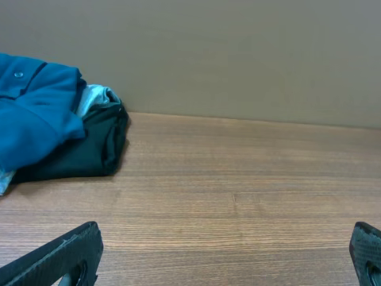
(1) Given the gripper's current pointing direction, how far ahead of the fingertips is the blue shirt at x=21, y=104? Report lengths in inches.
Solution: Around 11.3 in forward.
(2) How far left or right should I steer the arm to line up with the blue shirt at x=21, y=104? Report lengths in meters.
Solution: It's 0.301 m left.
